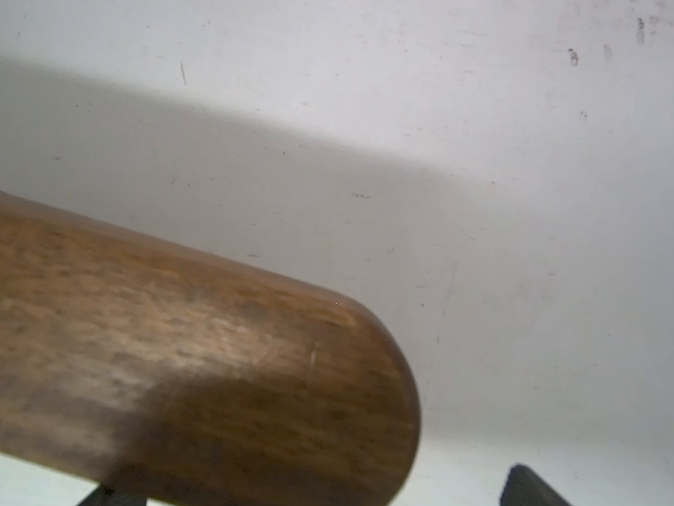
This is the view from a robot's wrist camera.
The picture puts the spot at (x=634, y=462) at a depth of 16.4 cm.
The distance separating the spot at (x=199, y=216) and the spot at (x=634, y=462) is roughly 20.7 cm.
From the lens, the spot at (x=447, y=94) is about 18.7 cm away.
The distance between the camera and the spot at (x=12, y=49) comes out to 17.0 cm.
